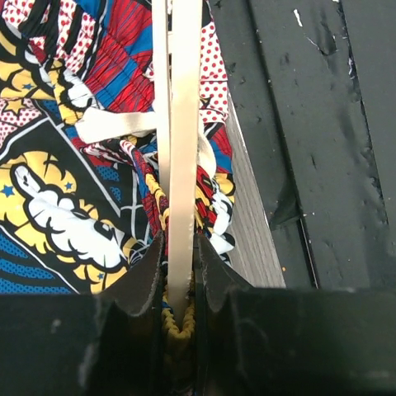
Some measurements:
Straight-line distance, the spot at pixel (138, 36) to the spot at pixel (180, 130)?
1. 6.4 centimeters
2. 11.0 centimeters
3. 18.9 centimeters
3
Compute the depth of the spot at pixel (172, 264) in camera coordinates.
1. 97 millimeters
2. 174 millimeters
1
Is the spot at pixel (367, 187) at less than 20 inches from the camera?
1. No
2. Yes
2
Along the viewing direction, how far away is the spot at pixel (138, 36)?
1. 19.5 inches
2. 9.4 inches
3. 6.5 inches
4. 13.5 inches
2
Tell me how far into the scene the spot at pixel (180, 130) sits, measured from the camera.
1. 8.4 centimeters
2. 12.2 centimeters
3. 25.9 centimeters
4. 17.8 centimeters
1
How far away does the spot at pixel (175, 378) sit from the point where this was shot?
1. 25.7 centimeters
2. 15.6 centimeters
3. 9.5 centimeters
3
